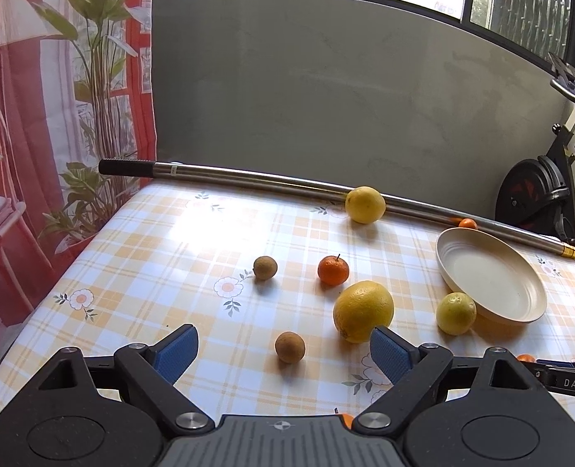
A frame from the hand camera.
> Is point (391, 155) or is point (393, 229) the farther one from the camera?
point (391, 155)
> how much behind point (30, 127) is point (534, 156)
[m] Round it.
0.8
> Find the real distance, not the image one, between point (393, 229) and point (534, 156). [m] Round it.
1.5
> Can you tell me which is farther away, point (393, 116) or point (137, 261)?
point (393, 116)
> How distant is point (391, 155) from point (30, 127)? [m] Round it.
1.4
